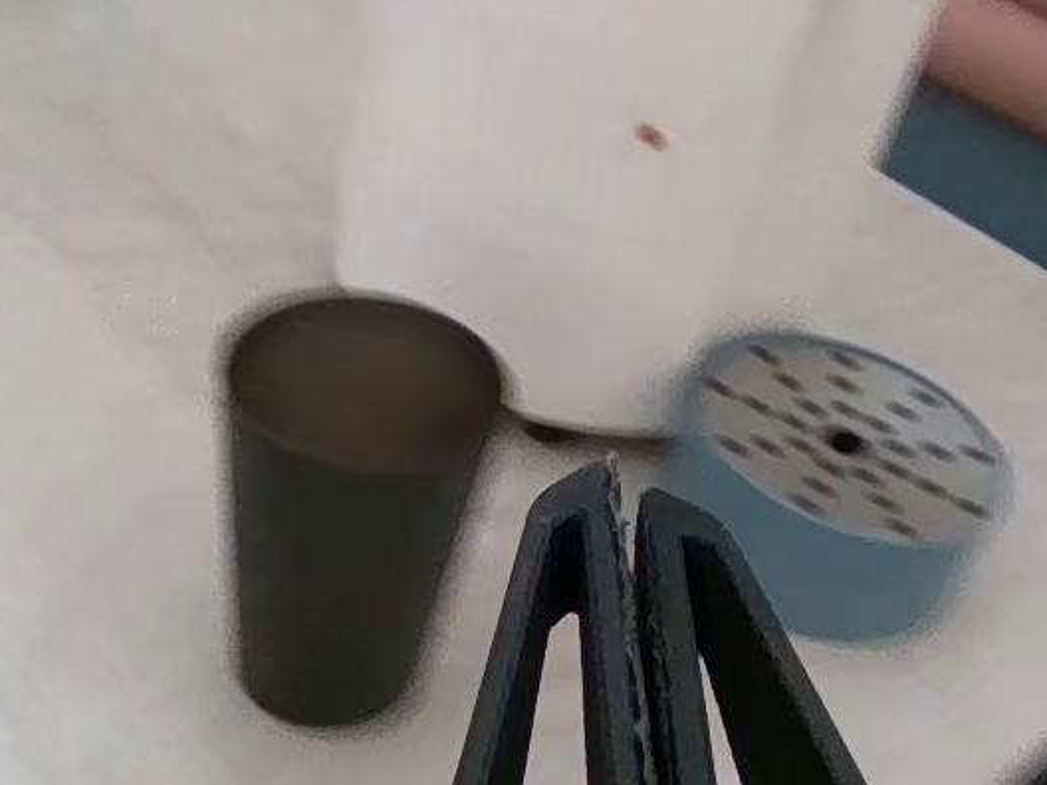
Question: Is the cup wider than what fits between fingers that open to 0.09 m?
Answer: no

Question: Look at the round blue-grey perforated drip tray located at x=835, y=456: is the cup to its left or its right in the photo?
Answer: left

